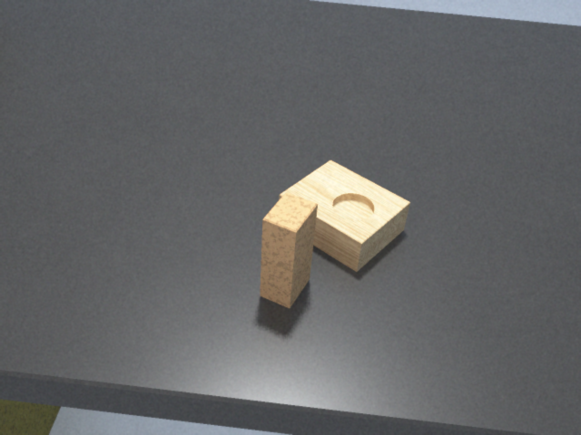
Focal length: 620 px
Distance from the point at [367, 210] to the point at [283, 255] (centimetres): 9.8 centimetres
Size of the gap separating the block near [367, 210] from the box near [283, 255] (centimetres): 2.8 centimetres
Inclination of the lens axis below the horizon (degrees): 41 degrees
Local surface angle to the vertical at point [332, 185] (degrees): 90 degrees
